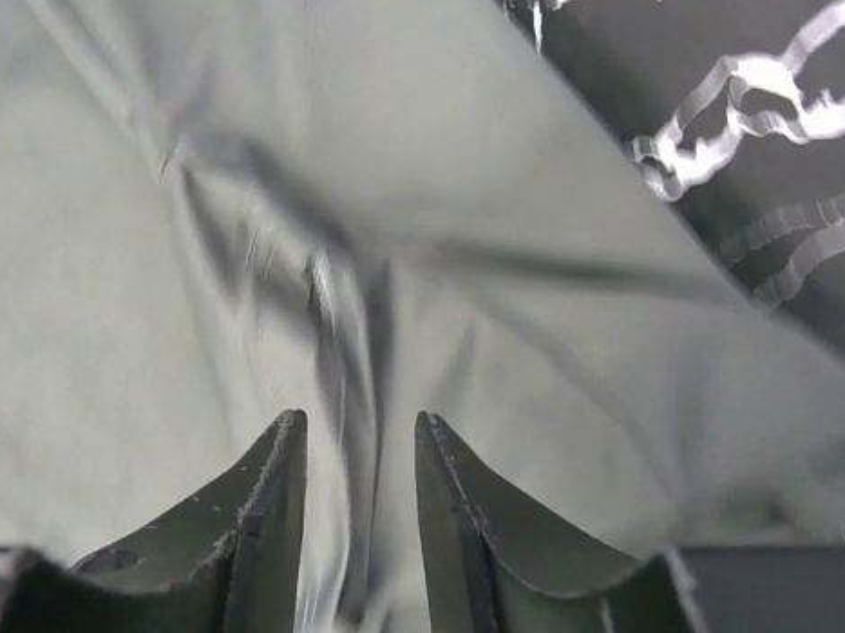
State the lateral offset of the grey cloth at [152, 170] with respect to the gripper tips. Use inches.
2.6 inches left

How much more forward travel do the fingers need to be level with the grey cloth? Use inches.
~4.0 inches

